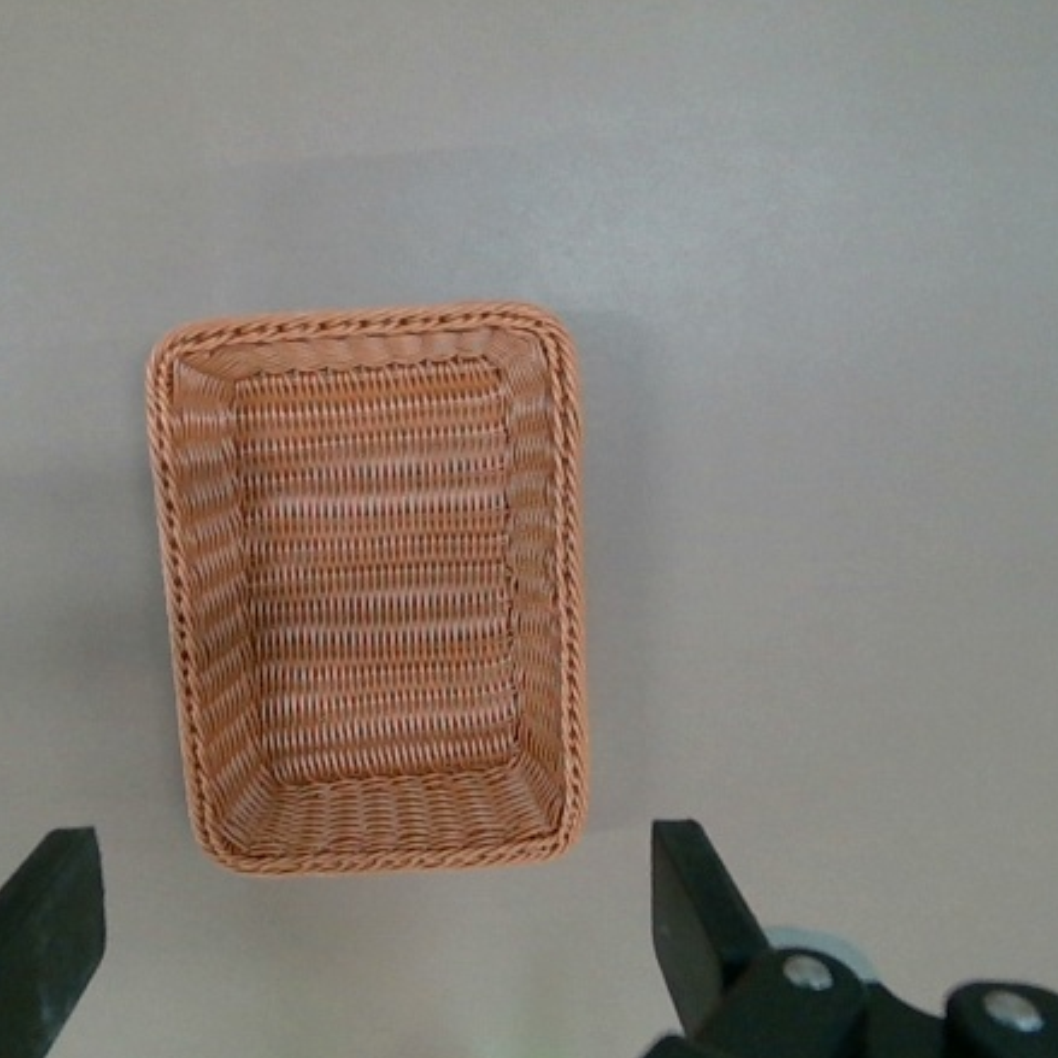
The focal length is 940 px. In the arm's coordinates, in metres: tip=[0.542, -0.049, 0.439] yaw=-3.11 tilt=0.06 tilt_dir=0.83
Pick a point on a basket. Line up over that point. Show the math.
Basket: at (369, 582)
Where the gripper would land: (444, 487)
Gap right in the image ≈ -0.049 m
Gap up in the image ≈ -0.061 m
Image right, in the arm's axes = (cos(yaw), sin(yaw)) = (cos(-3.11), sin(-3.11)) = (-1.000, -0.032)
Image up, in the arm's axes = (-sin(yaw), cos(yaw)) = (0.032, -1.000)
Move = gap right × image right + gap up × image up = -0.049 × (-1.000, -0.032) + (-0.061) × (0.032, -1.000) = (0.047, 0.063) m
New position = tip + move = (0.542, -0.049) + (0.047, 0.063) = (0.589, 0.014) m
Length of the move = √(0.047² + 0.063²) = 0.079 m
Lined up to begin with (within 0.02 m)? 0.079 ≥ 0.02, so no
